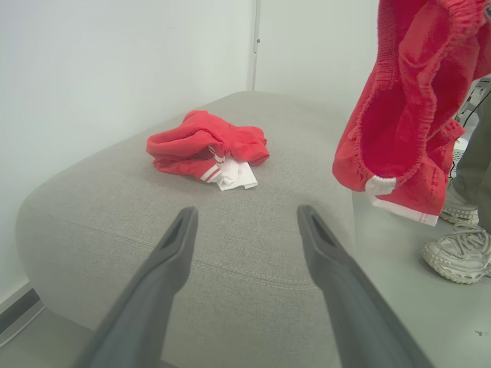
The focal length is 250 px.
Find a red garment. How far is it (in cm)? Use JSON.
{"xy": [186, 148], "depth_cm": 36.4}
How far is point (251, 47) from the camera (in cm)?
155.7
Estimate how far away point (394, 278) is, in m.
0.73
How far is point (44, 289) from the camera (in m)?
0.42
